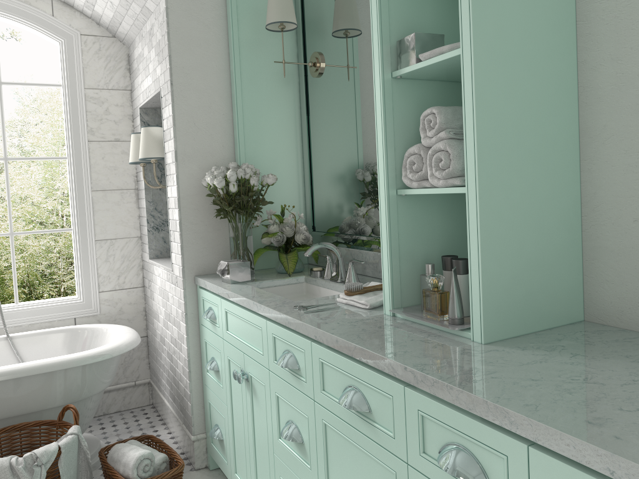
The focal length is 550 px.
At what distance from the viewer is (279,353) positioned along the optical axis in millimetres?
2204

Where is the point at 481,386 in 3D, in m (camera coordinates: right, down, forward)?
(0.37, 0.39, 1.26)

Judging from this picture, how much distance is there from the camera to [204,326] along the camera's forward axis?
312 cm

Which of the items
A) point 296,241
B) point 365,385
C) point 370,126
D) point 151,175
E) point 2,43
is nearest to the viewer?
point 365,385

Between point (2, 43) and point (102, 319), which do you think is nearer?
point (102, 319)

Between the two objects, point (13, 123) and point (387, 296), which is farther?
point (13, 123)

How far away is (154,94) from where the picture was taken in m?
3.47

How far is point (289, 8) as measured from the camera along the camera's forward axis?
307 cm

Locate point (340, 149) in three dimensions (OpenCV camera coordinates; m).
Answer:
(0.12, -0.37, 3.07)

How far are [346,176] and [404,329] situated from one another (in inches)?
54.2

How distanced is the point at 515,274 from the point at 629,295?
1.15 ft

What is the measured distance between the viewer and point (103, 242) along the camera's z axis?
4.11 metres

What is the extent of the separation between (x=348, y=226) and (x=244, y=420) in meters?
1.13

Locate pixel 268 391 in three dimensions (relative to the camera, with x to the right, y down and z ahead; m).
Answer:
(-0.22, 0.74, 2.32)

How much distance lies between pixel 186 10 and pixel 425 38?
5.94 feet

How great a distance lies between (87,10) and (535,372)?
3.84m

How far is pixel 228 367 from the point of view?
2785 millimetres

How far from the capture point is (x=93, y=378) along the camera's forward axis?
10.5 ft

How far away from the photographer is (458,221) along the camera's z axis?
2.12 m

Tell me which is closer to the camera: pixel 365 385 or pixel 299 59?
pixel 365 385

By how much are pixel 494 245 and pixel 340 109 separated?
64.7 inches

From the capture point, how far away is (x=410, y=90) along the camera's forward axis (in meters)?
2.00

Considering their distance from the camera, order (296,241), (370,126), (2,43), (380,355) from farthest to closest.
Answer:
(2,43) > (296,241) > (370,126) > (380,355)
